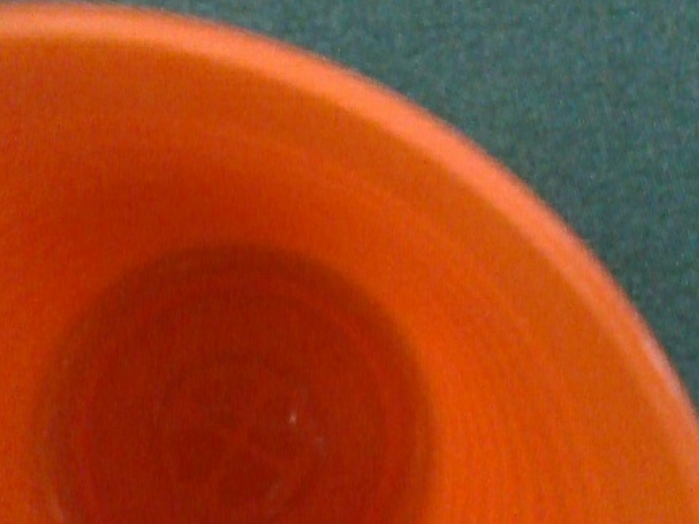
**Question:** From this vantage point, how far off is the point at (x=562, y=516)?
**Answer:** That's 7.5 cm.

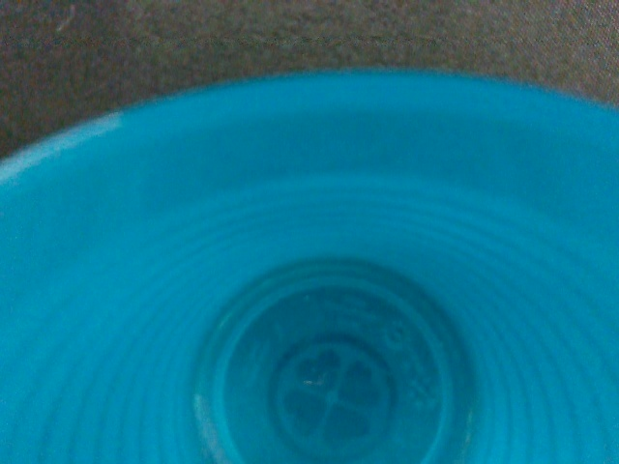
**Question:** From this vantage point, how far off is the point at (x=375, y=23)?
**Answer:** That's 11.3 cm.

